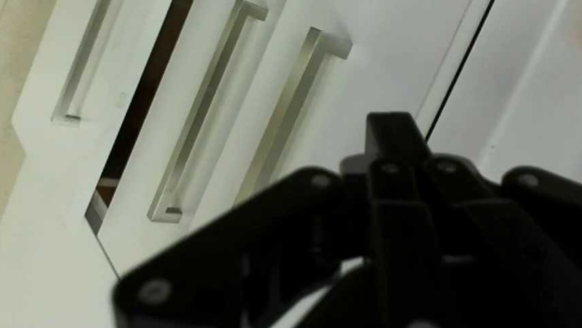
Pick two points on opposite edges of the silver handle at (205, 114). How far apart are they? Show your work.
True size ≈ 27.0 cm
Endpoints: (160, 221), (253, 3)
Size in the image = √((253 − 160)² + (221 − 3)²) = 237 px
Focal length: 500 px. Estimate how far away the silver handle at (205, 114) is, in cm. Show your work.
Distance = focal length × true size / size in the image = 500 × 27.0 / 237 = 57.0 cm
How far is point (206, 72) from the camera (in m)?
0.560
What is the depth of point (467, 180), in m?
0.122
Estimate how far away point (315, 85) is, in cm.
41.3
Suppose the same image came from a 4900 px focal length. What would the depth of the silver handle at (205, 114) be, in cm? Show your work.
Distance = focal length × true size / size in the image = 4900 × 27.0 / 237 = 558.2 cm
